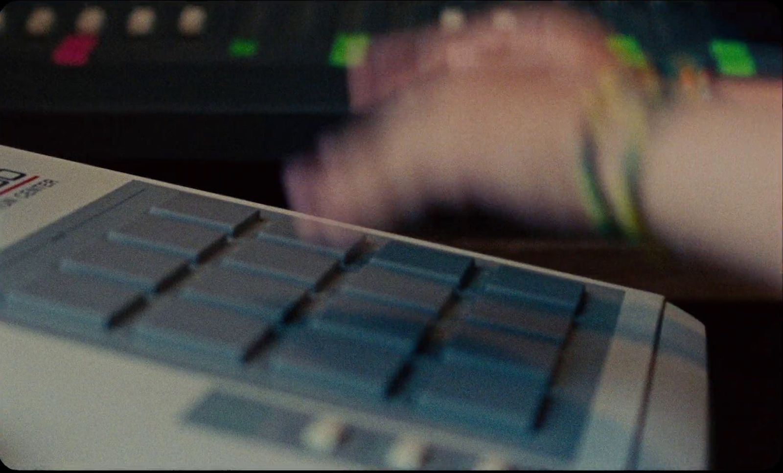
(1) Can you tell how far the pink led indicator near (74, 50) is from the camera? Say it as you would aloud.
Solution: thirty-nine centimetres
